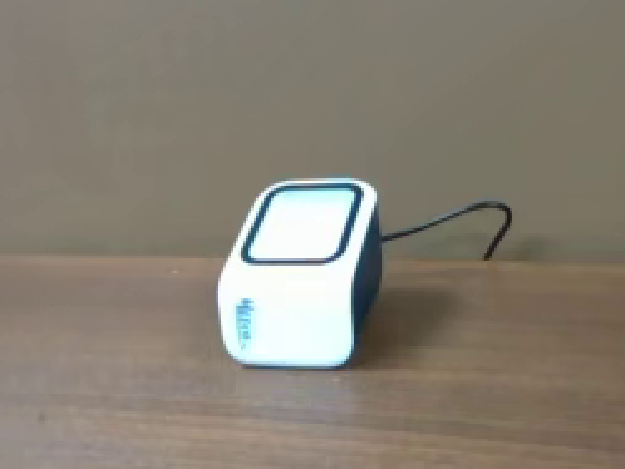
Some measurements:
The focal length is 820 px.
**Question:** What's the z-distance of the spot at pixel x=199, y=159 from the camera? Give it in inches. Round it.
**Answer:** 28 inches

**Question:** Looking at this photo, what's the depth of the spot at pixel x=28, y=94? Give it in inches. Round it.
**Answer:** 30 inches

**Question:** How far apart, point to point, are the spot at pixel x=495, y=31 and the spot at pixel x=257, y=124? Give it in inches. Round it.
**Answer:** 8 inches

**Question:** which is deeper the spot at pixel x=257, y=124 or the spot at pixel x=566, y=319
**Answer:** the spot at pixel x=257, y=124

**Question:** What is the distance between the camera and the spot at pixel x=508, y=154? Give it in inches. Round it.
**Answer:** 24 inches

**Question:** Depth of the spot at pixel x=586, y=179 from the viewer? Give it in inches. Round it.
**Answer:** 24 inches

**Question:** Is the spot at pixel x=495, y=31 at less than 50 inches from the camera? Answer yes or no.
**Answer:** yes

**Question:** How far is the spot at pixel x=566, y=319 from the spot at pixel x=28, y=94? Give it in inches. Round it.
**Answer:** 20 inches

